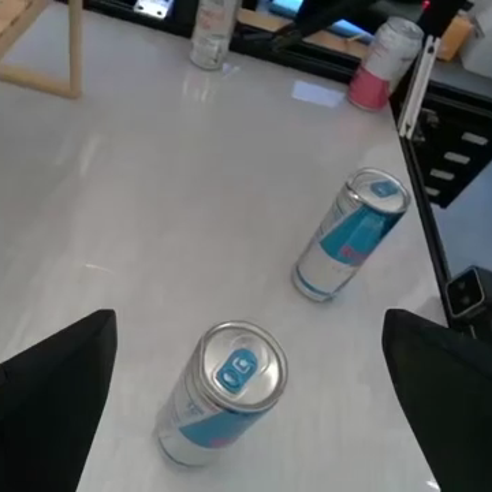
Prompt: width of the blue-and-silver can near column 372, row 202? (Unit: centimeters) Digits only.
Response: 4.8

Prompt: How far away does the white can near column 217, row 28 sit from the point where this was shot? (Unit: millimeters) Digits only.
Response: 615

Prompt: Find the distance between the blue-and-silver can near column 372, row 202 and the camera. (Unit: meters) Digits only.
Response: 0.342

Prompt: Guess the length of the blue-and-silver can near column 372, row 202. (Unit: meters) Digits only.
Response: 0.136

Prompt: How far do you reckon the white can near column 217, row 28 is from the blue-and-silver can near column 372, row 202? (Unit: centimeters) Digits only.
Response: 40.2

